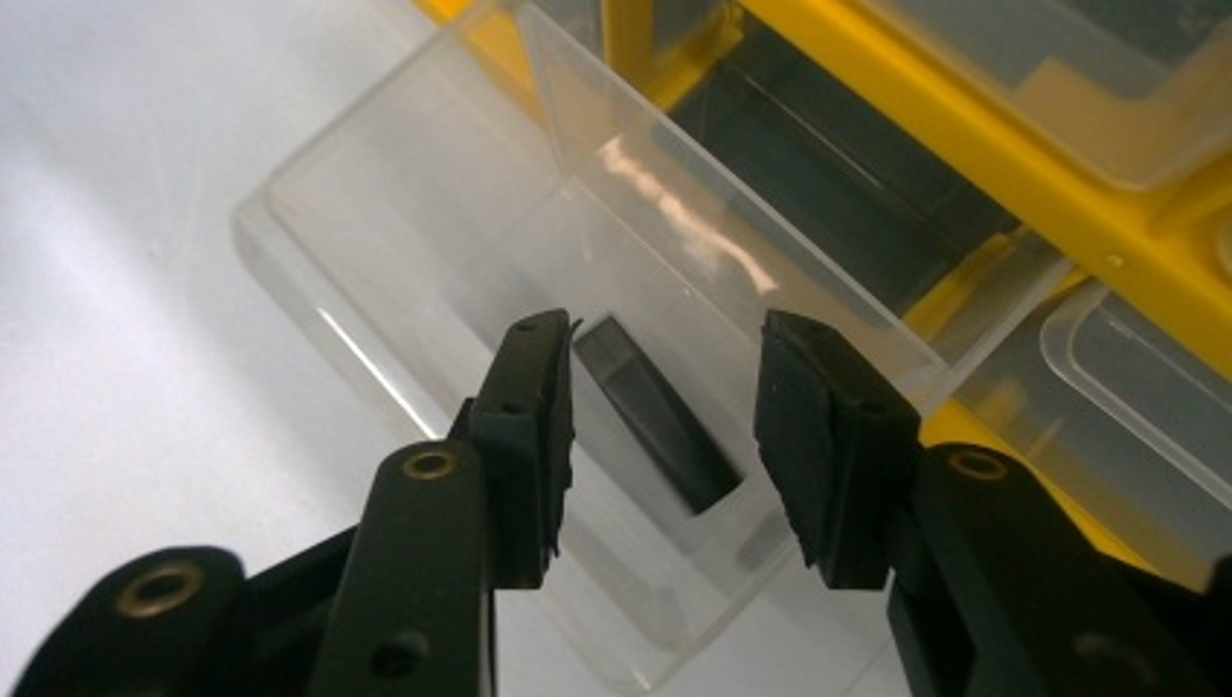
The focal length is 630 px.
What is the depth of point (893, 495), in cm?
7.7
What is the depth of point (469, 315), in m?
0.22
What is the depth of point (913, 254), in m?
0.20
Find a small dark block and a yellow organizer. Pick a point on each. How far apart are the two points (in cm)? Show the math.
Small dark block: pixel (655, 416), depth ≈ 18.0 cm
Yellow organizer: pixel (1018, 161), depth ≈ 10.0 cm
Offset across the image ≈ 7.2 cm
Depth offset = 18.0 − 10.0 = 8.0 cm
Distance = √(offset across the image² + depth offset²) = √(7.2² + 8.0²) = 10.8 cm
